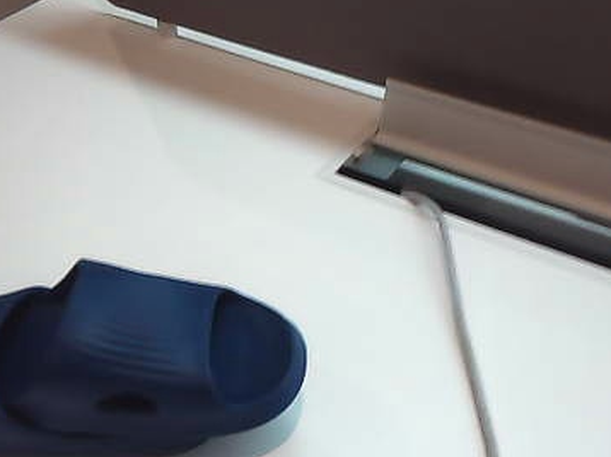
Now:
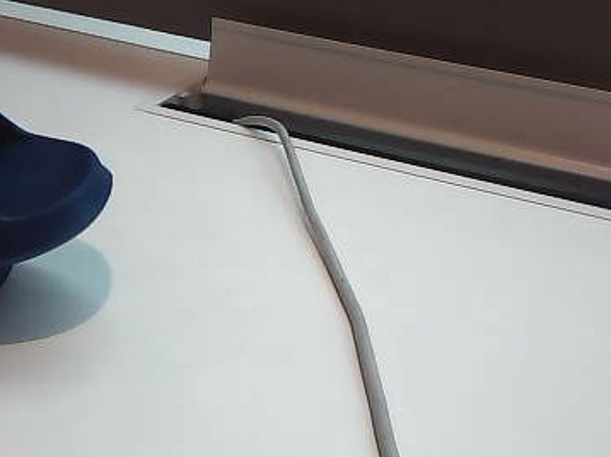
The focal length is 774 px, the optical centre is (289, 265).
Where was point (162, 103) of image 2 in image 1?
[340, 168]
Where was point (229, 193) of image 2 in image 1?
[395, 292]
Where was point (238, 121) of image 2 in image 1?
[405, 194]
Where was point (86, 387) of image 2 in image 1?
out of view
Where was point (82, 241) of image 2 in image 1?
hidden
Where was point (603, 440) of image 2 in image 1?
out of view
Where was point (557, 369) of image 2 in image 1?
out of view
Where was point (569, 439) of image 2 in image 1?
out of view
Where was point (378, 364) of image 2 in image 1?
out of view
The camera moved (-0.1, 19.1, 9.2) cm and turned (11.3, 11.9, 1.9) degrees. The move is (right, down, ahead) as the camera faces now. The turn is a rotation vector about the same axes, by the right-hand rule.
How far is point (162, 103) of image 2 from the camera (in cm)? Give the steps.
Match in image 1: (340, 168)
Lens distortion: small
Without the rotation = (340, 168) rotated by (-11.3, -11.9, -1.9) degrees = (177, 323)
Shift in y = 323 - 103 = 220 px
Pixels from centre = 323 - 265 = 58 px
Depth = (focal length * move down - pixels from centre * move ahead) / shift = (774 * 19.1 - 58 * 9.2) / 220 = (14783.4 - 533.6) / 220 = 14249.8 / 220 = 64.8 cm
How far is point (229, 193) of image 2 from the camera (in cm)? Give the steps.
Match in image 1: (395, 292)
Lens distortion: small
Without the rotation = (395, 292) rotated by (-11.3, -11.9, -1.9) degrees = (237, 447)
Shift in y = 447 - 193 = 254 px
Pixels from centre = 447 - 265 = 182 px
Depth = (focal length * move down - pixels from centre * move ahead) / shift = (774 * 19.1 - 182 * 9.2) / 254 = (14783.4 - 1674.4) / 254 = 13109 / 254 = 51.6 cm
